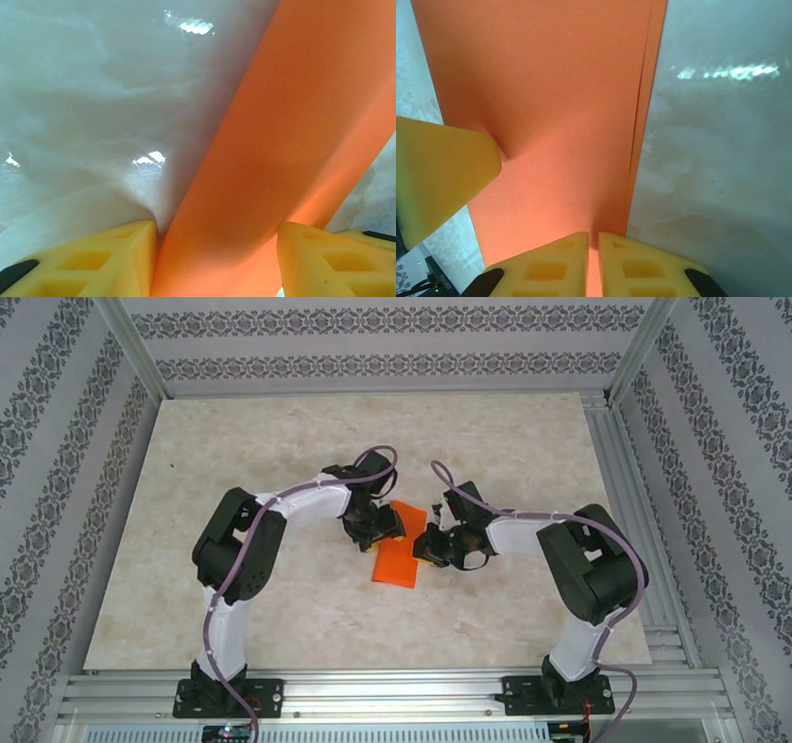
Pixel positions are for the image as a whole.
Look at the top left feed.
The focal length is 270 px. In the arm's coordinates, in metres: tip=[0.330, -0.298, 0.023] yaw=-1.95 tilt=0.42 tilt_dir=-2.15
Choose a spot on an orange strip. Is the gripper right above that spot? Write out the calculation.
Orange strip: at (295, 105)
Spot straight below the gripper: (217, 233)
Gap right in the image ≈ 0.023 m
Gap up in the image ≈ 0.046 m
Image right, in the arm's axes = (cos(yaw), sin(yaw)) = (cos(-1.95), sin(-1.95)) = (-0.370, -0.929)
Image up, in the arm's axes = (-sin(yaw), cos(yaw)) = (0.929, -0.370)
Move = gap right × image right + gap up × image up = 0.023 × (-0.370, -0.929) + 0.046 × (0.929, -0.370) = (0.034, -0.038) m
New position = tip + move = (0.330, -0.298) + (0.034, -0.038) = (0.364, -0.336) m
Length of the move = √(0.034² + (-0.038)²) = 0.051 m
Lined up (within 0.02 m)? 0.051 ≥ 0.02, so no
